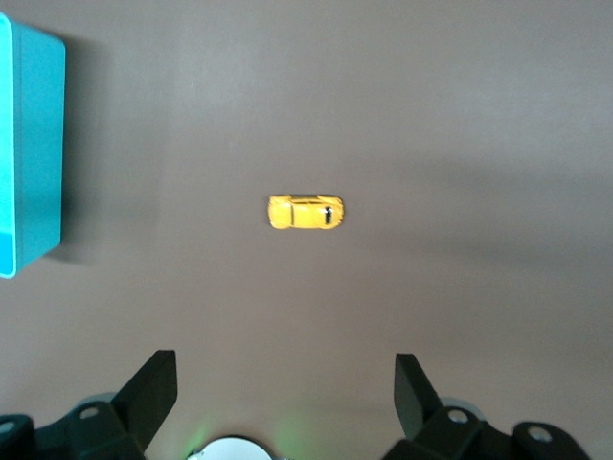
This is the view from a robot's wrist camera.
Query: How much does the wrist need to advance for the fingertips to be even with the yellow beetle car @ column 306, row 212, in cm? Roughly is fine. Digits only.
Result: 37
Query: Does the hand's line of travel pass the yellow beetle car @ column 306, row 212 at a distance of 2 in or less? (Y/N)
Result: N
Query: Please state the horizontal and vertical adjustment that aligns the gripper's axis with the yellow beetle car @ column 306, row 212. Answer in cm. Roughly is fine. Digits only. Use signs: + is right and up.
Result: 1, 6
